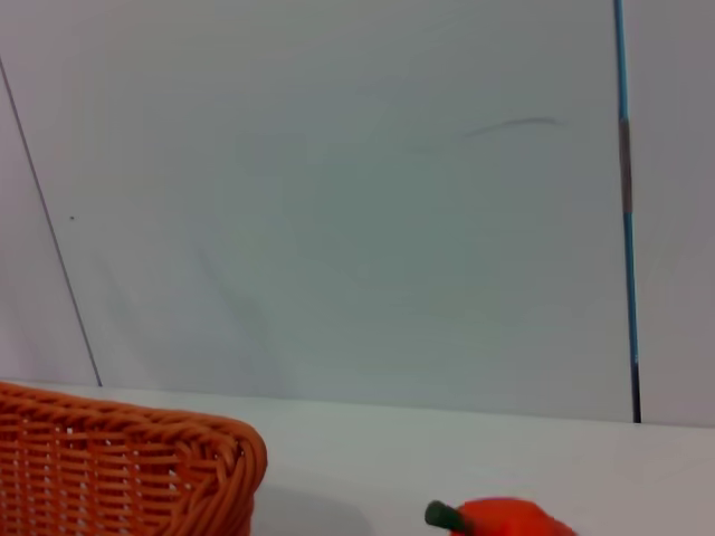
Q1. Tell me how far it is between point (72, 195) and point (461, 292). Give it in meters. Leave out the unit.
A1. 0.386

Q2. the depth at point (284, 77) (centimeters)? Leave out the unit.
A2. 50.5

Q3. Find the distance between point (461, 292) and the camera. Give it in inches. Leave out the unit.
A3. 20.3

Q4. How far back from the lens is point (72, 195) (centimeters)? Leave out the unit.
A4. 64.8

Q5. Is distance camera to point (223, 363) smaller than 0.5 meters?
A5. no

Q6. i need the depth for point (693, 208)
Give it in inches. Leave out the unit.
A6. 16.7

